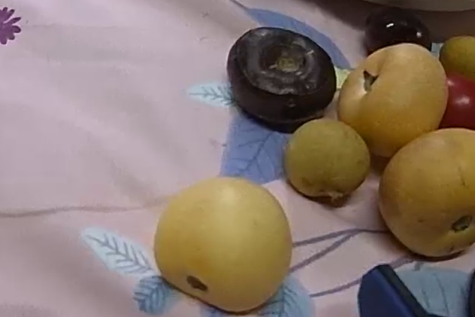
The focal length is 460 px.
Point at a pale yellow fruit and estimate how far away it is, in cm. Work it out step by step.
Location: (222, 243)
Opposite edges: (161, 214), (289, 269)
Size in the image = √((289 - 161)² + (269 - 214)²) = 139 px
Physical size ≈ 3.9 cm
Distance from the camera = focal length × physical size / size in the image = 460 × 3.9 / 139 = 12.9 cm
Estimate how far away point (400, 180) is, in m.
0.125
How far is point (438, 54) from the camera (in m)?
0.204
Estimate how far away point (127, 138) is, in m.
0.173
